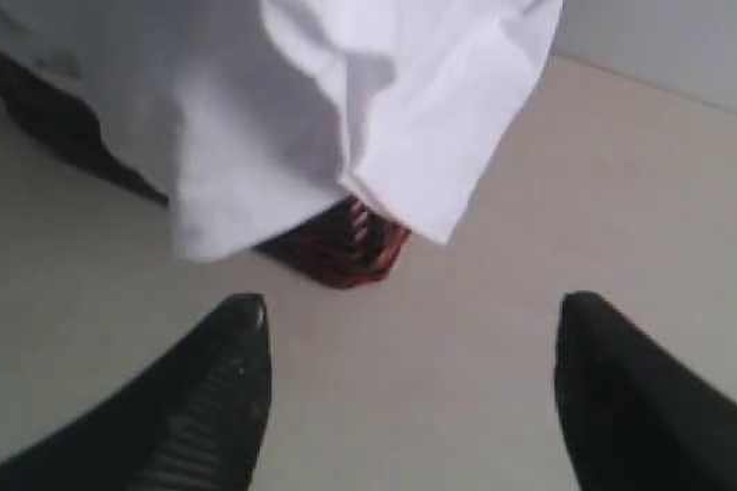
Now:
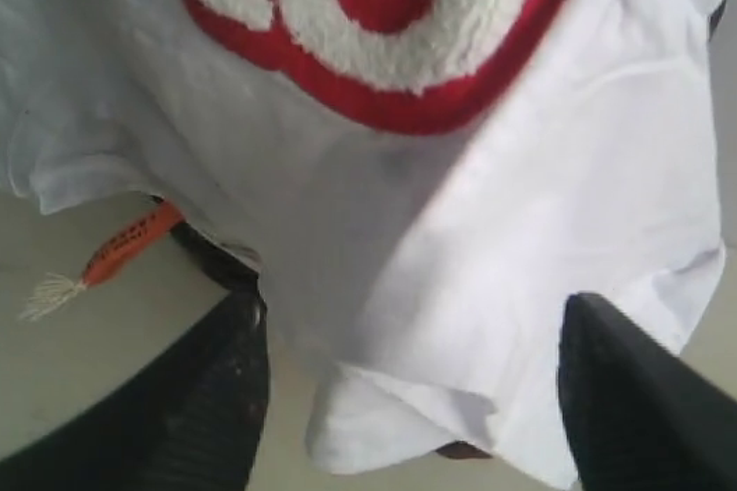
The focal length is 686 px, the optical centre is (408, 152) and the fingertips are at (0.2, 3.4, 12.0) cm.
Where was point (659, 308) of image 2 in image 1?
[509, 46]
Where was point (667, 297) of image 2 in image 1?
[515, 36]
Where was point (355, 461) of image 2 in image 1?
[221, 239]
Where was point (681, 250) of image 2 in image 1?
out of view
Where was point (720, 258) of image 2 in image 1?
out of view
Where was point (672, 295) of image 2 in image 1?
[519, 34]
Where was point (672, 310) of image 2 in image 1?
[521, 48]
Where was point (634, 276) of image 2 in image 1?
[481, 16]
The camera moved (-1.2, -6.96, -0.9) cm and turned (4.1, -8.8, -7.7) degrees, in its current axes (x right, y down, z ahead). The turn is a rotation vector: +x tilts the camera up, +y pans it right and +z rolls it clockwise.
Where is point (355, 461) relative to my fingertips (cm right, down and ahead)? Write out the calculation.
Same point in image 1: (221, 239)
Lens distortion: small
With the camera's turn undone = (221, 239) rotated by (-4.1, 8.8, 7.7) degrees = (316, 267)
Shift in y = 267 - 461 = -194 px
Pixels from centre = 267 - 152 = 115 px
Depth = (focal length × move down - pixels from centre × move ahead) / shift = (686 × (-6.96) - 115 × (-0.9)) / (-194) = (-4774.56 - (-103.5)) / (-194) = -4671.06 / (-194) = 24.1 cm
Right of the camera = (x - centre x) × depth / focal length = (355 - 408) × 24.1 / 686 = -1.9 cm
Down from the camera = (y - centre y) × depth / focal length = (461 - 152) × 24.1 / 686 = 10.9 cm
Offset = (right, down, depth) - fingertips = (-1.9, 10.9, 24.1) - (0.2, 3.4, 12.0) = (-2.1, 7.5, 12.1) cm
Between the fingers? no
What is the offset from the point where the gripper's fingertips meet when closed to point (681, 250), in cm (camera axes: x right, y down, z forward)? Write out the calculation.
Same point in image 1: out of view, so can't triangulate
Depth by eye ≈ 24.6 cm
Right of the camera = (x - centre x) × depth / focal length = (681 - 408) × 24.6 / 686 = 9.8 cm
Down from the camera = (y - centre y) × depth / focal length = (250 - 152) × 24.6 / 686 = 3.5 cm
Offset = (right, down, depth) - fingertips = (9.8, 3.5, 24.6) - (0.2, 3.4, 12.0) = (9.6, 0.1, 12.6) cm
Between the fingers? no
